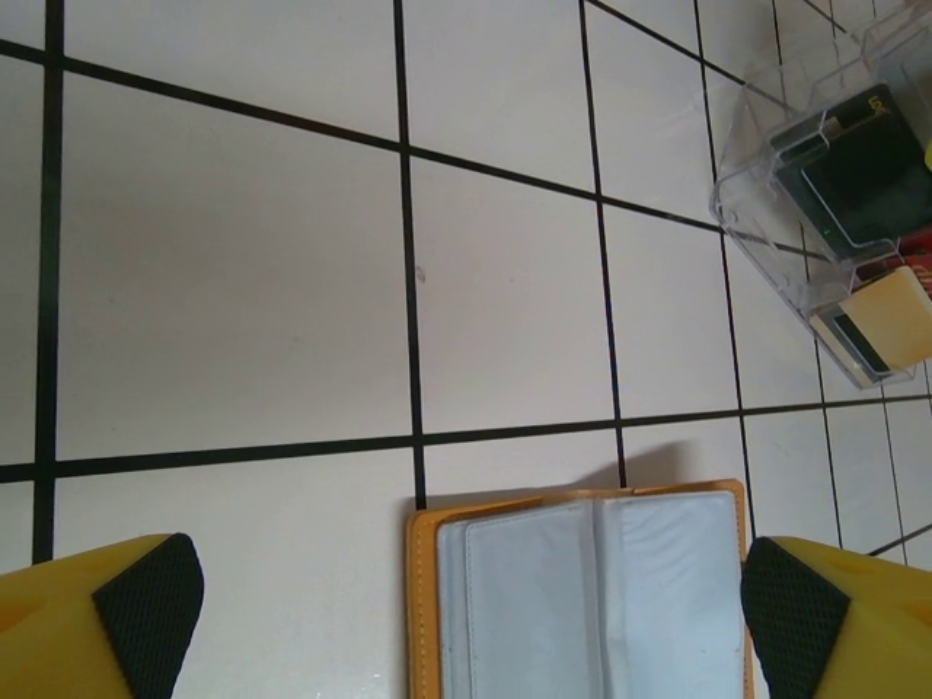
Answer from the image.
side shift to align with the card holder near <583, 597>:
1.6 in to the right.
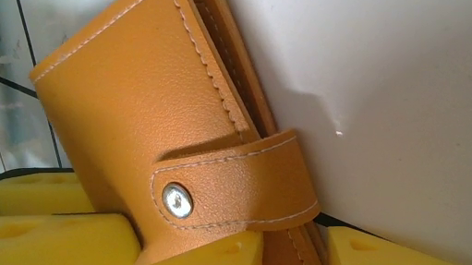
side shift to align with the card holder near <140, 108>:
1.6 in to the left.
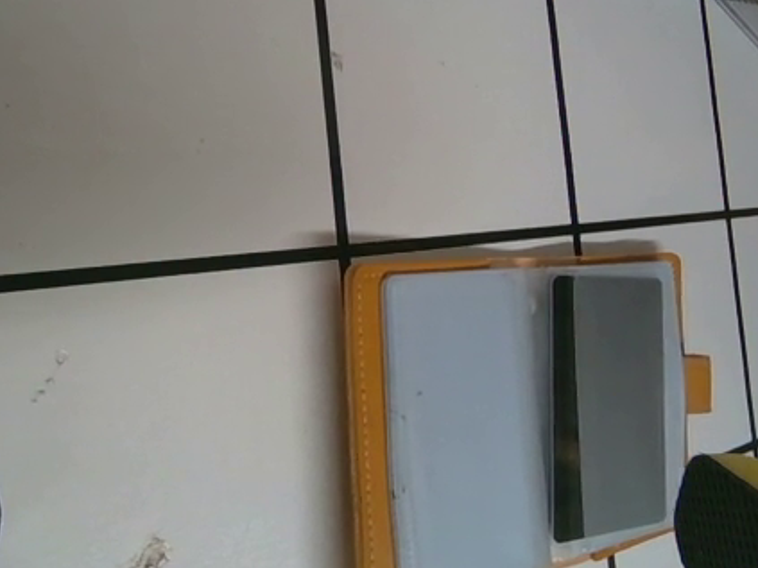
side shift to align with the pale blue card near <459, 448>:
1.5 in to the right.
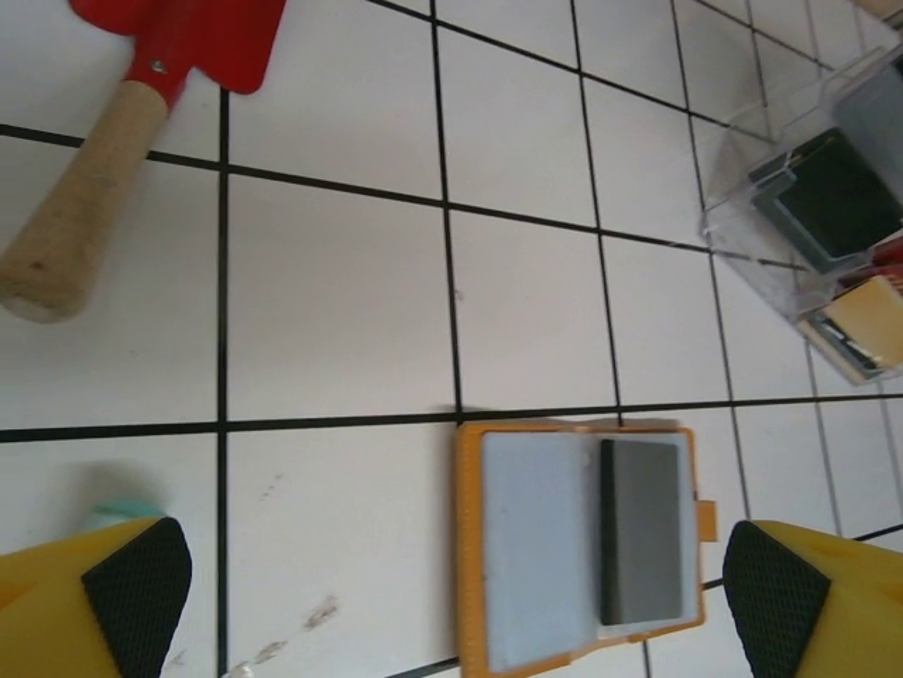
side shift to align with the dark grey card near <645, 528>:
3.7 in to the right.
